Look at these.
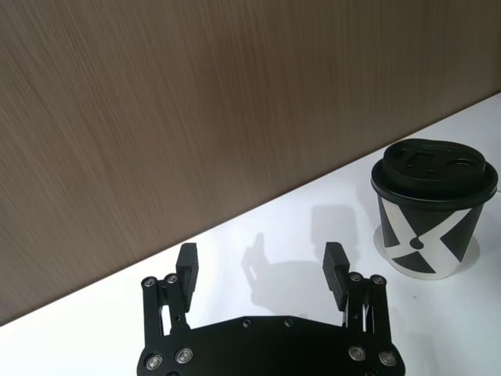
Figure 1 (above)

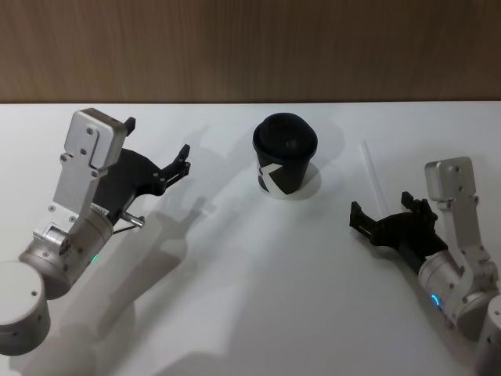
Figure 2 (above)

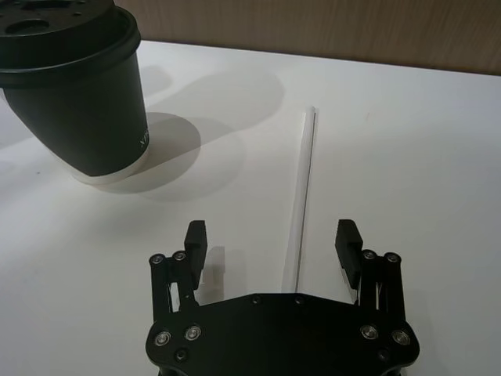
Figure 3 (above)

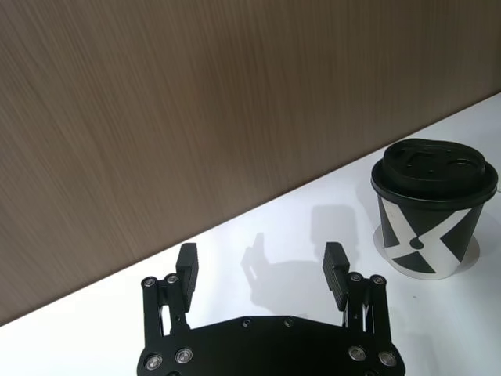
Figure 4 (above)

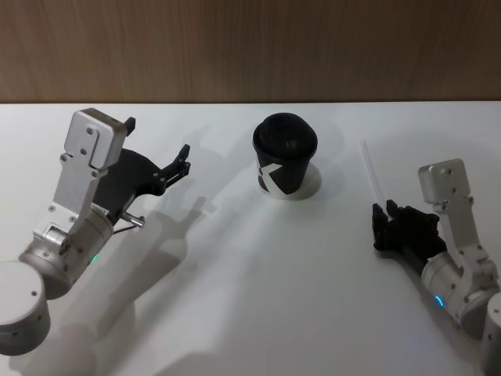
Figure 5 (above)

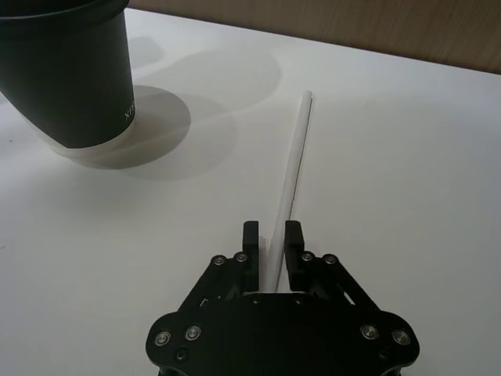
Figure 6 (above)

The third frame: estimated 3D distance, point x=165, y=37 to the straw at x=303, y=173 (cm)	26.2
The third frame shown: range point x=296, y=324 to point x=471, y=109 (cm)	30.2
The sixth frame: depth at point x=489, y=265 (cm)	18.4
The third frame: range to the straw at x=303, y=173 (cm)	23.4
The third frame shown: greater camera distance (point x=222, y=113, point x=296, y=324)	point x=222, y=113
